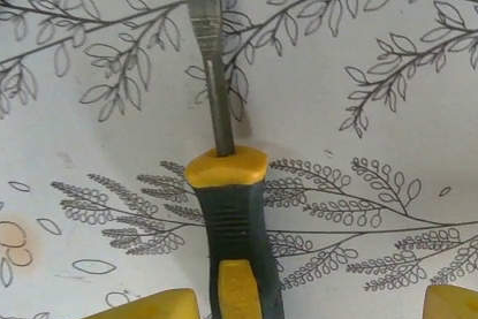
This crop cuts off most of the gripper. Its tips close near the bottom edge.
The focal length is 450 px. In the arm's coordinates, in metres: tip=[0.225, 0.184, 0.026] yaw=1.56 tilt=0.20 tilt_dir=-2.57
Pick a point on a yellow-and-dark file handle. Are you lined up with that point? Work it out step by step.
Yellow-and-dark file handle: pixel (232, 265)
Spot straight below the gripper: (318, 268)
Error right in the picture ≈ -0.018 m
Error up in the picture ≈ 0.005 m
Picture right, in the arm's axes = (cos(yaw), sin(yaw)) = (cos(1.56), sin(1.56)) = (0.011, 1.000)
Picture up, in the arm's axes = (-sin(yaw), cos(yaw)) = (-1.000, 0.011)
Move = error right · picture right + error up · picture up = -0.018 · (0.011, 1.000) + 0.005 · (-1.000, 0.011) = (-0.005, -0.018) m
Goal = tip + move = (0.225, 0.184) + (-0.005, -0.018) = (0.220, 0.166) m
Distance to move = √((-0.005)² + (-0.018)²) = 0.019 m
Lined up (within 0.02 m)? 0.019 < 0.02, so yes
